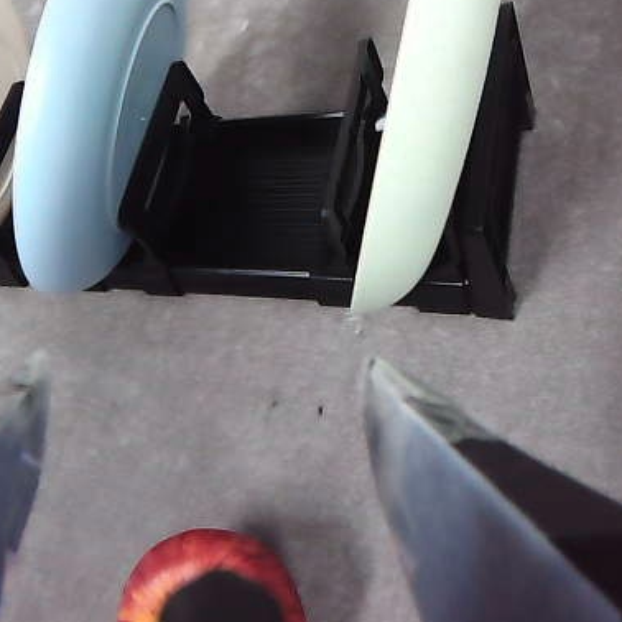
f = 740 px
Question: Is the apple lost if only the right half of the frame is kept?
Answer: yes

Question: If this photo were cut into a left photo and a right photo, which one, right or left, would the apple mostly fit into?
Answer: left

